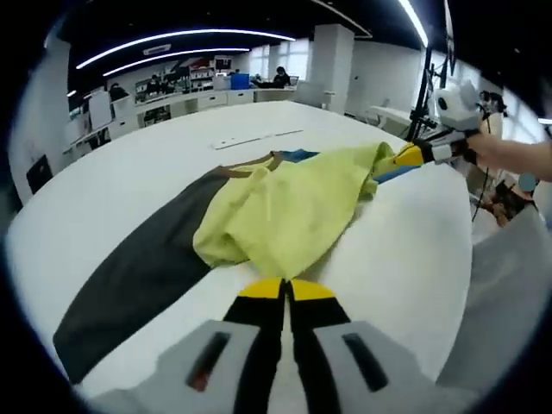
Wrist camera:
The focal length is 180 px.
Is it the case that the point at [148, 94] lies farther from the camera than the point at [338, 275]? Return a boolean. True
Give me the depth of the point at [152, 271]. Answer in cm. 15.9 cm.
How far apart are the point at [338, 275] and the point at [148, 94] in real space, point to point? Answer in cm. 617.0 cm.
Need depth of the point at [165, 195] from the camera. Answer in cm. 27.2 cm.
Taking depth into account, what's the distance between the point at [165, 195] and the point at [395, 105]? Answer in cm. 495.6 cm.
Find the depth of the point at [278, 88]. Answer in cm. 248.7 cm.
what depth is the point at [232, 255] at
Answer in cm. 18.5 cm.
